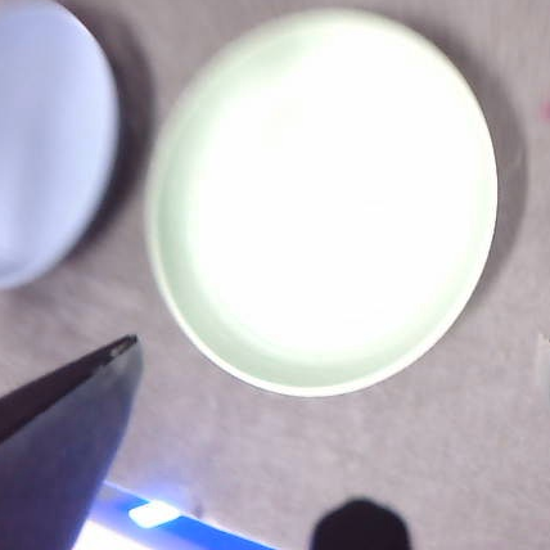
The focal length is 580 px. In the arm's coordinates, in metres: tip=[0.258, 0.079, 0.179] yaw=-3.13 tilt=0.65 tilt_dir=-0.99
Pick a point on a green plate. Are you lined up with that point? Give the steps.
Green plate: at (324, 197)
Spot straight below the gripper: (477, 345)
Error right in the image: about -0.083 m
Error up in the image: about 0.081 m
Image right, in the arm's axes = (cos(yaw), sin(yaw)) = (cos(-3.13), sin(-3.13)) = (-1.000, -0.012)
Image up, in the arm's axes = (-sin(yaw), cos(yaw)) = (0.012, -1.000)
Move = error right * image right + error up * image up = -0.083 * (-1.000, -0.012) + 0.081 * (0.012, -1.000) = (0.084, -0.080) m
New position = tip + move = (0.258, 0.079) + (0.084, -0.080) = (0.342, -0.001) m
Distance to move = sqrt(0.084^2 + (-0.080)^2) = 0.116 m
Lined up (within 0.02 m)? 0.116 >= 0.02, so no
